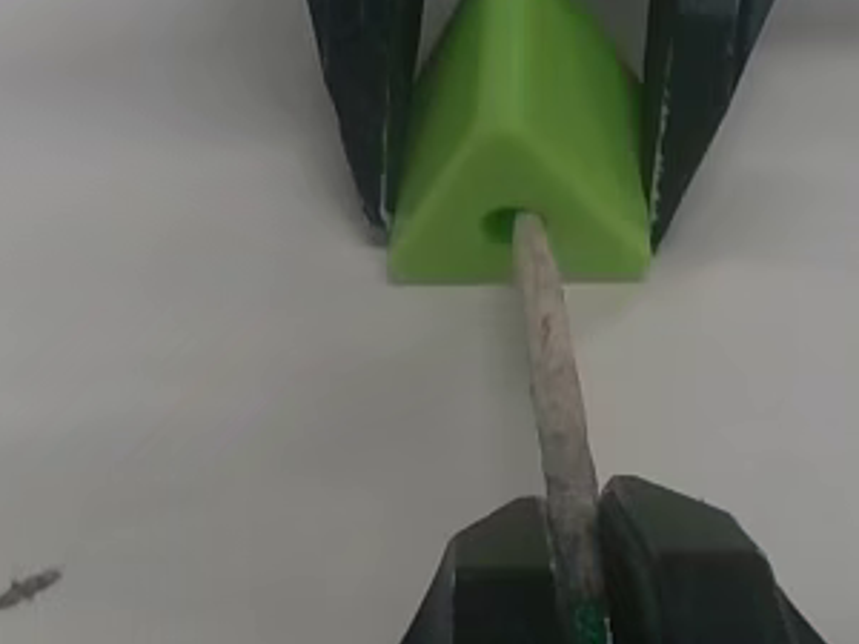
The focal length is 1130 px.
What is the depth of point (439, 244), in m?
0.130
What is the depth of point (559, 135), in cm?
12.2
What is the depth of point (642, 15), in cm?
15.5
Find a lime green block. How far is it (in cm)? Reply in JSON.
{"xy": [525, 98], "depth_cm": 12.1}
